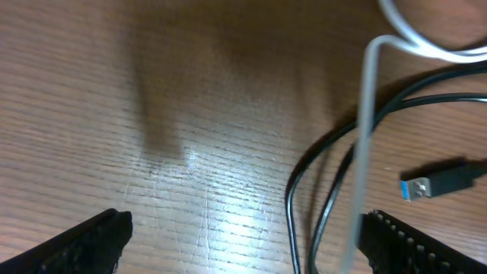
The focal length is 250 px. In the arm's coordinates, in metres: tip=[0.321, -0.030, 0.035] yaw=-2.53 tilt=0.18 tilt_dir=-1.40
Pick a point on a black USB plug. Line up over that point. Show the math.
Black USB plug: pixel (445, 177)
Where the gripper would land: (237, 174)
Offset right in the picture ≈ 0.116 m
Offset up in the picture ≈ -0.001 m
Picture right, in the arm's axes = (cos(yaw), sin(yaw)) = (cos(-2.53), sin(-2.53)) = (-0.819, -0.574)
Picture up, in the arm's axes = (-sin(yaw), cos(yaw)) = (0.574, -0.819)
Move = offset right × picture right + offset up × picture up = 0.116 × (-0.819, -0.574) + (-0.001) × (0.574, -0.819) = (-0.096, -0.066) m
New position = tip + move = (0.321, -0.030) + (-0.096, -0.066) = (0.225, -0.096) m
Distance to move = √((-0.096)² + (-0.066)²) = 0.116 m
Already lined up (within 0.02 m)? 0.116 ≥ 0.02, so no
